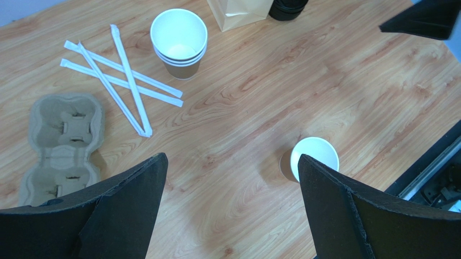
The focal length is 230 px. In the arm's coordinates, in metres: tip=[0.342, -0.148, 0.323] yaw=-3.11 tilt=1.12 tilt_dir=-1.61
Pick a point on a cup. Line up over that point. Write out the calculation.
Cup: pixel (312, 146)
Spot straight below the gripper: (209, 179)
Error right in the picture ≈ 0.172 m
Error up in the picture ≈ 0.056 m
Picture right, in the arm's axes = (cos(yaw), sin(yaw)) = (cos(-3.11), sin(-3.11)) = (-1.000, -0.032)
Picture up, in the arm's axes = (-sin(yaw), cos(yaw)) = (0.032, -1.000)
Move = error right × picture right + error up × picture up = 0.172 × (-1.000, -0.032) + 0.056 × (0.032, -1.000) = (-0.170, -0.062) m
Goal = tip + move = (0.342, -0.148) + (-0.170, -0.062) = (0.172, -0.210) m
Distance to move = √((-0.170)² + (-0.062)²) = 0.181 m
Lined up before the move (within 0.02 m)? 0.181 ≥ 0.02, so no
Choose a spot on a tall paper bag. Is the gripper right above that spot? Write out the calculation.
Tall paper bag: pixel (237, 13)
Spot straight below the gripper: (209, 179)
Error right in the picture ≈ 0.042 m
Error up in the picture ≈ 0.322 m
Picture right, in the arm's axes = (cos(yaw), sin(yaw)) = (cos(-3.11), sin(-3.11)) = (-1.000, -0.032)
Picture up, in the arm's axes = (-sin(yaw), cos(yaw)) = (0.032, -1.000)
Move = error right × picture right + error up × picture up = 0.042 × (-1.000, -0.032) + 0.322 × (0.032, -1.000) = (-0.032, -0.323) m
Goal = tip + move = (0.342, -0.148) + (-0.032, -0.323) = (0.310, -0.471) m
Distance to move = √((-0.032)² + (-0.323)²) = 0.325 m
Lined up (within 0.02 m)? 0.325 ≥ 0.02, so no
